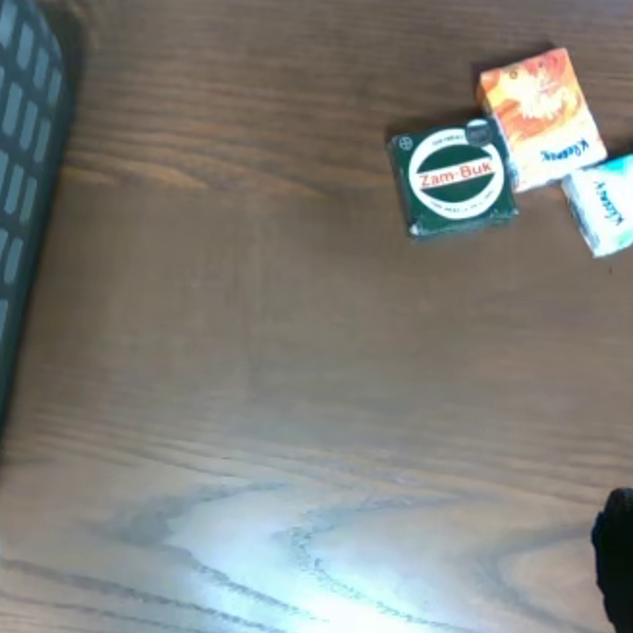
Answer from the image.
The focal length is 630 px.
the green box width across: 6.6 cm.
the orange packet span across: 4.9 cm.
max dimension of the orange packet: 7.2 cm.
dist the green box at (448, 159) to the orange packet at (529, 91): 6.3 cm.
